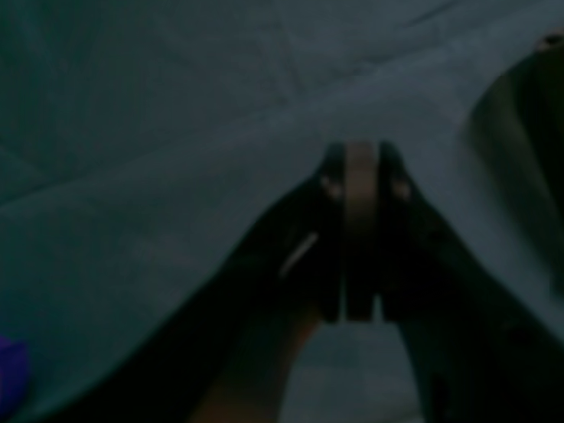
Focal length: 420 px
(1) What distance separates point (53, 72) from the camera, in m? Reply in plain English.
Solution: The estimated depth of point (53, 72) from the camera is 0.243 m.
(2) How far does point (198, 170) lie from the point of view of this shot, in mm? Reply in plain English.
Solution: Point (198, 170) has a depth from the camera of 223 mm.
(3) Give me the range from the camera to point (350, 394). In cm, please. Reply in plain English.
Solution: Point (350, 394) is at a depth of 20.4 cm.
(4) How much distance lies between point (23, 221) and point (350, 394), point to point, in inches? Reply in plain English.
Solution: The actual distance between point (23, 221) and point (350, 394) is close to 7.7 in.
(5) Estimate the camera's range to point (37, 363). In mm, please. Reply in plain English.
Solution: Looking through the camera, point (37, 363) is about 250 mm away.
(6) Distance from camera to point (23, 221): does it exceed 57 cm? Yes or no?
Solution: No.
